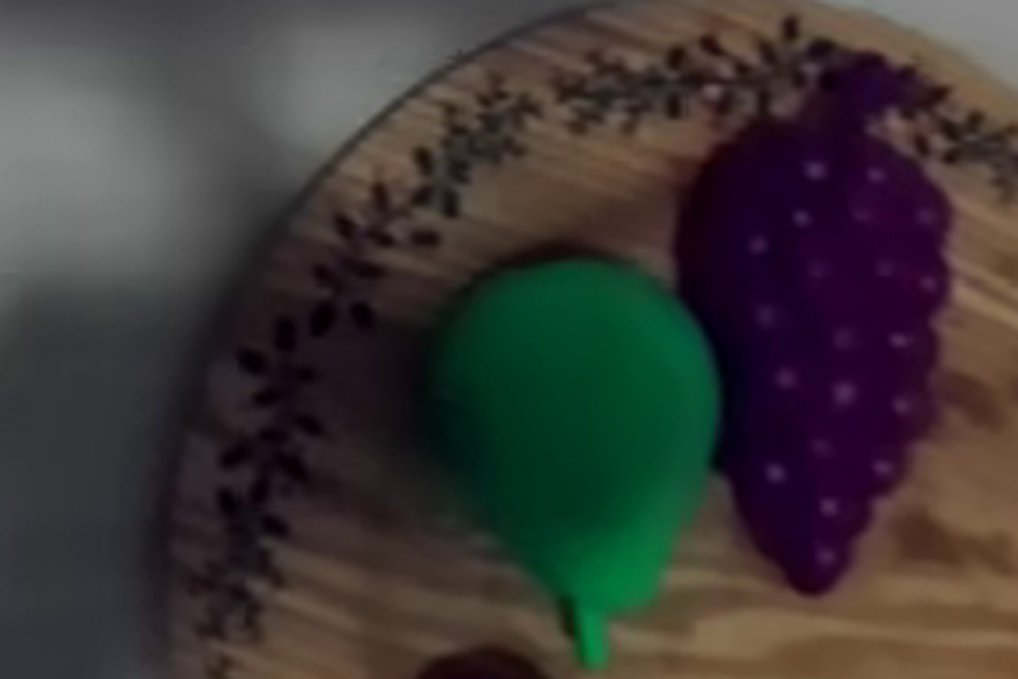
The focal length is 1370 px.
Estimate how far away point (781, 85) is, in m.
0.332
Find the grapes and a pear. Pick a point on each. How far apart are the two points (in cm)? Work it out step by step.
Grapes: at (823, 309), depth ≈ 29.9 cm
Pear: at (571, 421), depth ≈ 28.8 cm
Gap in the image plane ≈ 6.2 cm
Depth gap = 29.9 - 28.8 = 1.1 cm
Straight-line distance = √(gap in the image plane² + depth gap²) = √(6.2² + 1.1²) = 6.3 cm
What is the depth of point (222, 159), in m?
0.304
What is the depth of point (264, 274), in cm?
30.4
